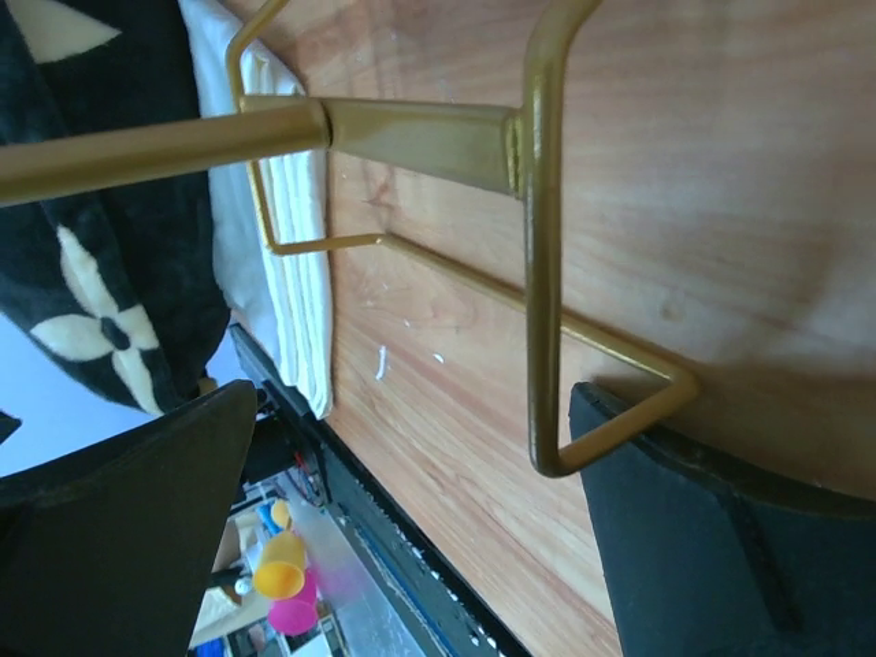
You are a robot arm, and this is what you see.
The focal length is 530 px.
[request] How far forward is the white cloth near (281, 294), measured from the fingertips along where the gripper points? No need to be exact.
[reply] 149mm
[request] Side offset from my fingertips to the white cloth? No need to be exact.
[reply] Left 90mm
